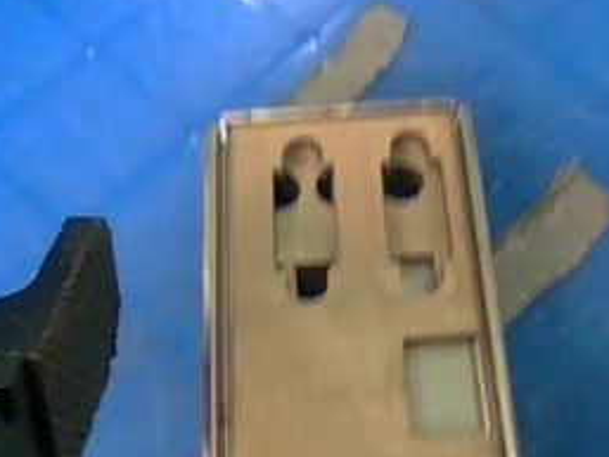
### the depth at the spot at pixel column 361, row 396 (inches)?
Around 6.5 in.

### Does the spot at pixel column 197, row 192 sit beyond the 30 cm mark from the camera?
No.

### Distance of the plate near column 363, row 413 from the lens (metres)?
Around 0.163 m.

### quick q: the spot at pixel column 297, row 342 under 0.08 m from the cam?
No.

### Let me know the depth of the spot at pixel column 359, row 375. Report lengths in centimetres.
Around 16.6 cm.

